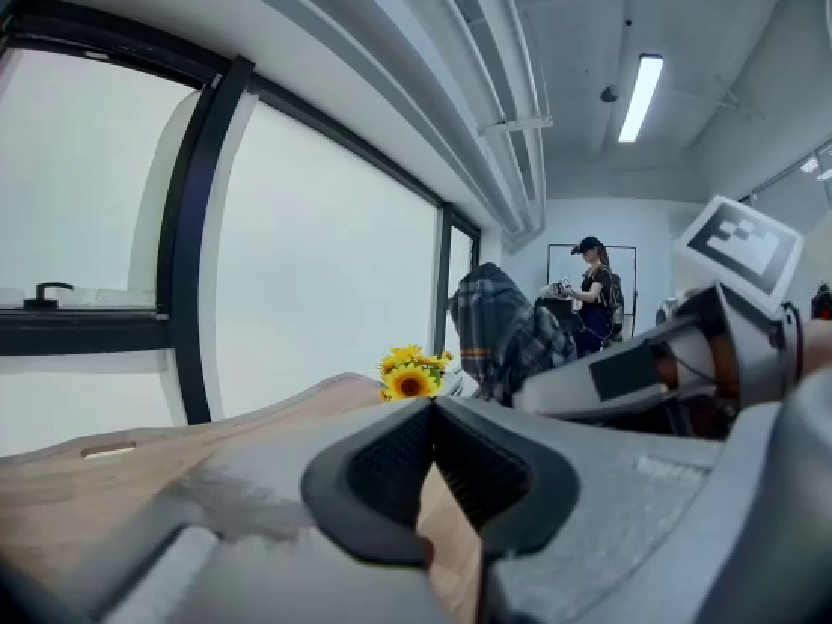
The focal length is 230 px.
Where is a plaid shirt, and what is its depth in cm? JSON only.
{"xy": [511, 341], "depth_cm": 14.2}
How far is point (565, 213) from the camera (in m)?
2.878
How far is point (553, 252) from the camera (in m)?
2.750
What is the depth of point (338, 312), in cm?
107.6
